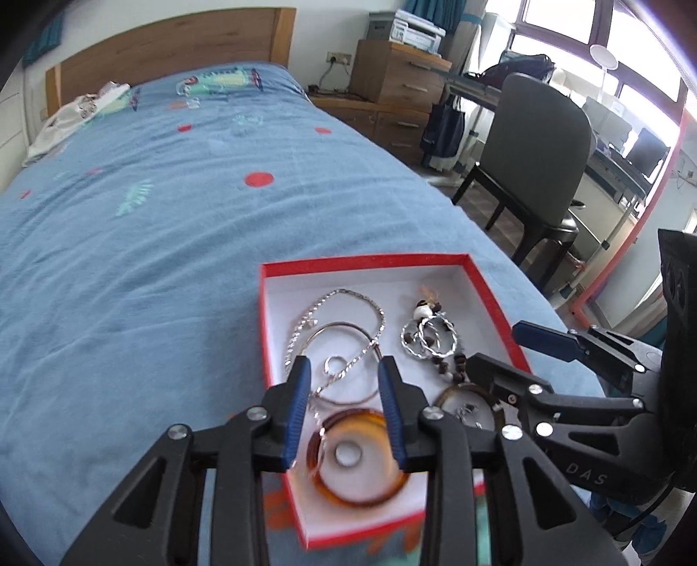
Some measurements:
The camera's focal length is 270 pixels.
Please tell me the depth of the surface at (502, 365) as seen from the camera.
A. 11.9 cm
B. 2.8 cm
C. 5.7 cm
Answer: A.
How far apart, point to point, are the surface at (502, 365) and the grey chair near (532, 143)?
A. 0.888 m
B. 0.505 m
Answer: A.
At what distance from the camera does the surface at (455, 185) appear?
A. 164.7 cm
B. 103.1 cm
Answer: A.
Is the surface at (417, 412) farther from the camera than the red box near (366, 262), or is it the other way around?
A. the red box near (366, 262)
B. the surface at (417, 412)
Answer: A.
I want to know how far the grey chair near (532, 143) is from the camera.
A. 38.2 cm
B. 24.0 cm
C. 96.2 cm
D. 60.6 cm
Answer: D.
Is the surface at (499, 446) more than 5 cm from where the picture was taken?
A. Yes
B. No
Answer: A.
